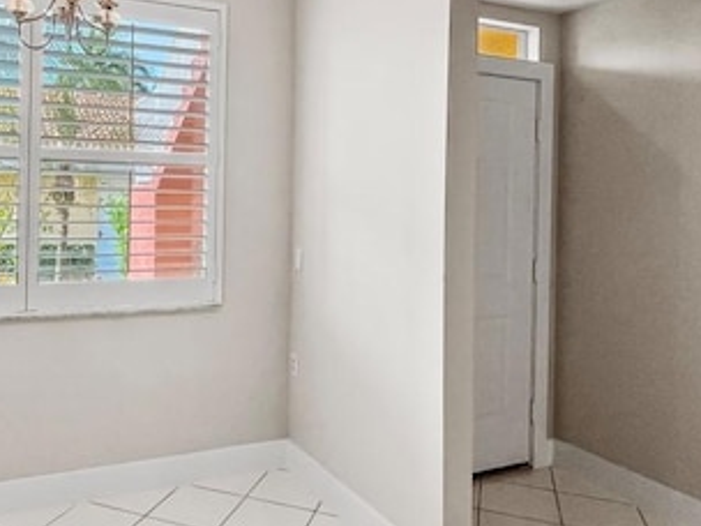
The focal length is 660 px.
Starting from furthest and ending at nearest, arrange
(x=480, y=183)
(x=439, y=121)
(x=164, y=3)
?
1. (x=480, y=183)
2. (x=164, y=3)
3. (x=439, y=121)

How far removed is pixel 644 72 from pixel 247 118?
1.95 meters

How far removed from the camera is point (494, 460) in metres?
3.68

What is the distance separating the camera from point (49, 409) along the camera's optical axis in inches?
111

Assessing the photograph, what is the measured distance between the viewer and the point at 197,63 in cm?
303

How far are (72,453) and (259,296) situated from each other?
3.71ft

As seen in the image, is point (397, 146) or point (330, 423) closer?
point (397, 146)

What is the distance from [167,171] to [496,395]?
6.75ft

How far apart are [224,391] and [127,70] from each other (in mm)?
1616

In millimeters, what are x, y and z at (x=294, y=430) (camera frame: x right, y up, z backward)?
(-310, -841, -3441)

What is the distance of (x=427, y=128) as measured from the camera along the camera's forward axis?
2410mm

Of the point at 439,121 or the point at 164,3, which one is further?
the point at 164,3

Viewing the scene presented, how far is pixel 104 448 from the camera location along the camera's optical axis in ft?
9.76

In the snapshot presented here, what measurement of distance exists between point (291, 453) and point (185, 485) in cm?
56

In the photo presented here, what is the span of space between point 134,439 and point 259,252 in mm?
1066

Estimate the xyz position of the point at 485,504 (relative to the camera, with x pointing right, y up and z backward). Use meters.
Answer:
(0.59, -1.11, -3.33)

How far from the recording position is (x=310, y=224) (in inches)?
127

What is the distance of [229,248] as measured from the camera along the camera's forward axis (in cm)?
321

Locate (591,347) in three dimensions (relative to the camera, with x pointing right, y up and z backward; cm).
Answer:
(123, -42, -377)

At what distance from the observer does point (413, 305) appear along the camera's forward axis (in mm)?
2533

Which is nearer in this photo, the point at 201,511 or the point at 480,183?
the point at 201,511

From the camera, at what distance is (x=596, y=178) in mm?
3696

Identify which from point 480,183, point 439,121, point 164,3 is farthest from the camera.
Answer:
point 480,183
